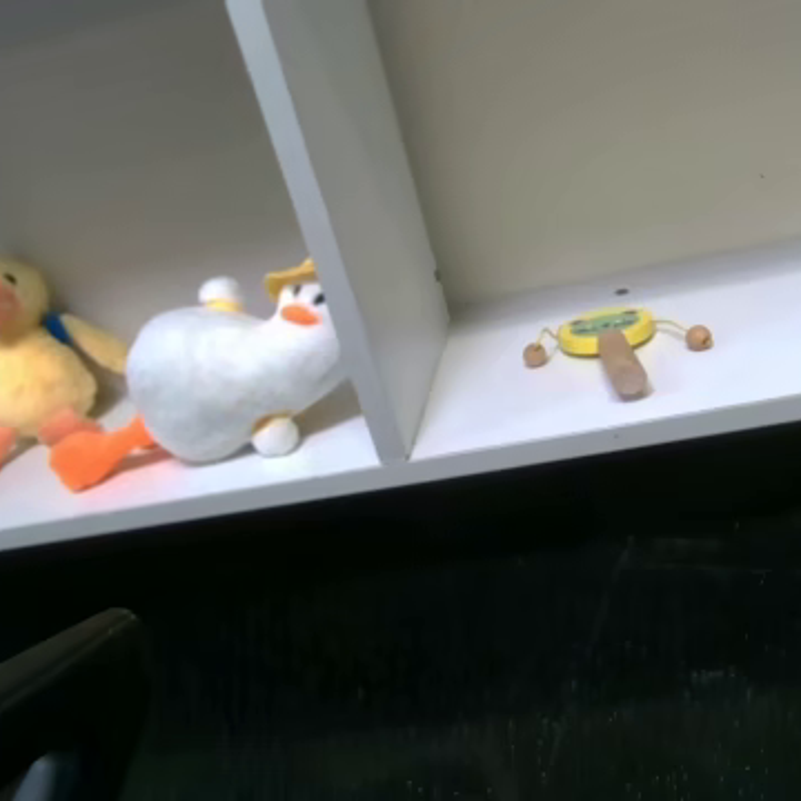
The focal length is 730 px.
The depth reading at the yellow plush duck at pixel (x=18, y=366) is 418 mm.
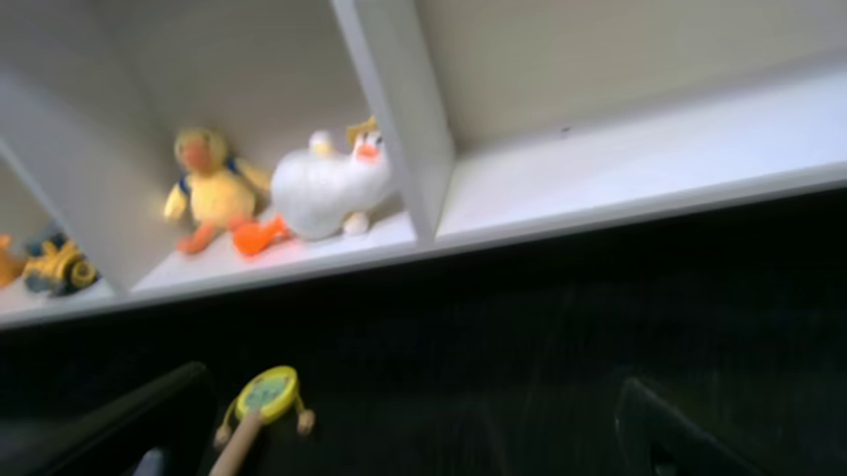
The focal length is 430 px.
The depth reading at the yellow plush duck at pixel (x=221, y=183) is 447 mm.
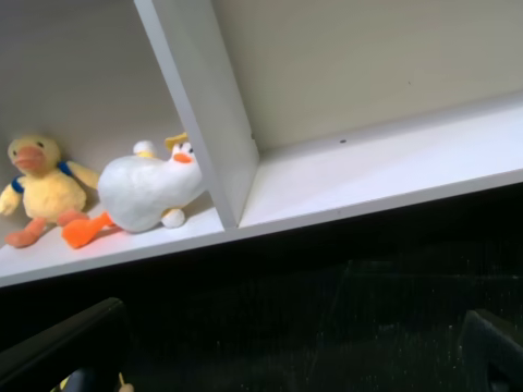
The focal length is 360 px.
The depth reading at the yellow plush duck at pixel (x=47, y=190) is 413 mm.
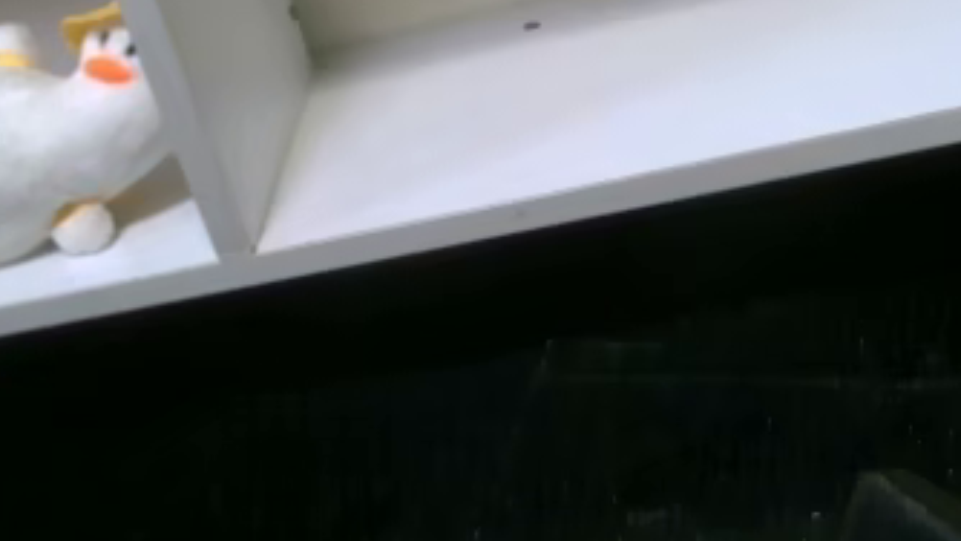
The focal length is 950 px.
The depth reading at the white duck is 335 mm.
